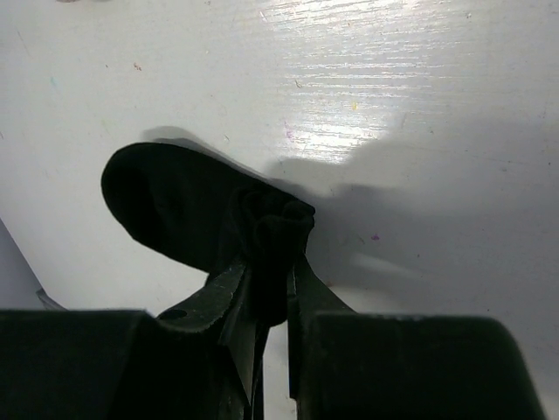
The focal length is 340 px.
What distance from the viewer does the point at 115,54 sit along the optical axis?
183 mm

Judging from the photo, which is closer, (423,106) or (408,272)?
(423,106)

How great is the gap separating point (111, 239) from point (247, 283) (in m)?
0.259

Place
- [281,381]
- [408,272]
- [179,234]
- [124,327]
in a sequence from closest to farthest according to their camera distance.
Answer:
[124,327], [408,272], [179,234], [281,381]

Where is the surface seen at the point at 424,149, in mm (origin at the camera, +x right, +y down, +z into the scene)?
(45, -19, 113)

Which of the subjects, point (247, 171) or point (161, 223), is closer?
point (247, 171)

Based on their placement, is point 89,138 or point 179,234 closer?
point 179,234

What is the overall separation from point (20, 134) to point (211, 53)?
281mm

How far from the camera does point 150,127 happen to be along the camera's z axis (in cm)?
19.5

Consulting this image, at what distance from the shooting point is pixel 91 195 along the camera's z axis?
0.955ft

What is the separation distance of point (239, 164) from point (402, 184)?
0.079m

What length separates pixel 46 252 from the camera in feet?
1.575

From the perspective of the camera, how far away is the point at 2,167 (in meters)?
0.410

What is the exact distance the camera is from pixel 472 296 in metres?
0.128

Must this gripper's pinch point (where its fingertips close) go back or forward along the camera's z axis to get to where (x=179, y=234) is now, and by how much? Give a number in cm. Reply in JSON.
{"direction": "forward", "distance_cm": 5.7}

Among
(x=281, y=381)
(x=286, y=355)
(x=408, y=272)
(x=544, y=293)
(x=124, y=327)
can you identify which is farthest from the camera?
(x=281, y=381)

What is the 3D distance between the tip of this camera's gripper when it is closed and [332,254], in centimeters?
2.9

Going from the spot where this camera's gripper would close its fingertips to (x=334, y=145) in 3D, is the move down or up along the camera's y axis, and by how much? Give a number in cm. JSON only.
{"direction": "up", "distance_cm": 4.2}

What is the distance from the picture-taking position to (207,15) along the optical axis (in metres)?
0.138

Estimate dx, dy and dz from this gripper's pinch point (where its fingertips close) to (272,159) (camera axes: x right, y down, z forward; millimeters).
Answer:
(-1, -40, 4)

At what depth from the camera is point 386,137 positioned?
4.68 inches

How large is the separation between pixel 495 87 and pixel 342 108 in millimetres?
48

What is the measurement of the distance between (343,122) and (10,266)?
0.703 meters

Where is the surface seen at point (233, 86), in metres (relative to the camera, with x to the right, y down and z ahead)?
(-0.023, -0.052, 0.147)

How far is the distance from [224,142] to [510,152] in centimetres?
11.7

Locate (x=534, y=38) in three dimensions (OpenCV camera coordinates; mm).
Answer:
(62, -42, 85)

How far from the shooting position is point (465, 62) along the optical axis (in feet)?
0.312
